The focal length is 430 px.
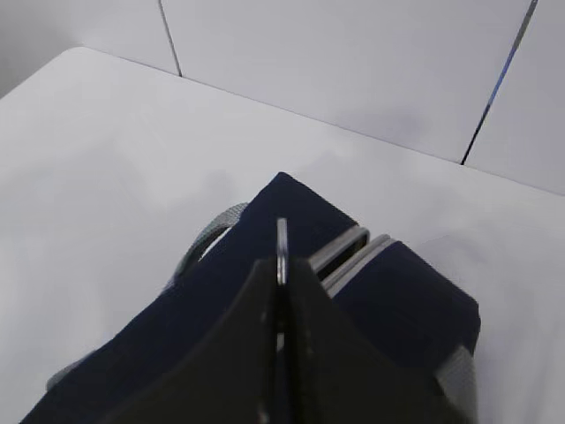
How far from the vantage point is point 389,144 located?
0.523 metres

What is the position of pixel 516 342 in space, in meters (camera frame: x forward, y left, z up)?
(0.383, -0.203, -0.128)

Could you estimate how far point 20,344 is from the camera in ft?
1.335

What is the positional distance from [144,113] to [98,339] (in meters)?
0.305

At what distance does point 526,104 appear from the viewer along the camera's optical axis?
0.401 meters

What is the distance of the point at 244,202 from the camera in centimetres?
49.0

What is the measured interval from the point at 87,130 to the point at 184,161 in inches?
5.91

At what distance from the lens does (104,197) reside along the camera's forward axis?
50.9 centimetres

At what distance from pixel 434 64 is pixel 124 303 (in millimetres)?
375

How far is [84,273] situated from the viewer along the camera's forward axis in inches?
17.61

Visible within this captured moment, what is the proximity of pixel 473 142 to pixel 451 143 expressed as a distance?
0.074 feet

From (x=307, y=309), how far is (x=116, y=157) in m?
0.509

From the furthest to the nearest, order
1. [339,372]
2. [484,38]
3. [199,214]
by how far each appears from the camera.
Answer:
[199,214], [484,38], [339,372]

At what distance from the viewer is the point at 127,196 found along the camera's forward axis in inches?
20.00

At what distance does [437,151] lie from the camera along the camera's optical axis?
1.627 ft

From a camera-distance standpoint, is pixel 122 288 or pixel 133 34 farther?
pixel 133 34

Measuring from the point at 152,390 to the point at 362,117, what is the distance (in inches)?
18.68

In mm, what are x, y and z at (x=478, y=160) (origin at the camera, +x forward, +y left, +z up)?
(478, -213, 39)

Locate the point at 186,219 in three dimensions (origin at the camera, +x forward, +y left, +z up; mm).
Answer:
(484, 109, -26)

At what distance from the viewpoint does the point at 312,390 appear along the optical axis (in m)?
0.063

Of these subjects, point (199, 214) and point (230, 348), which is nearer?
point (230, 348)

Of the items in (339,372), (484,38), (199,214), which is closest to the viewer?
(339,372)

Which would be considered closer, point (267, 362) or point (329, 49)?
point (267, 362)
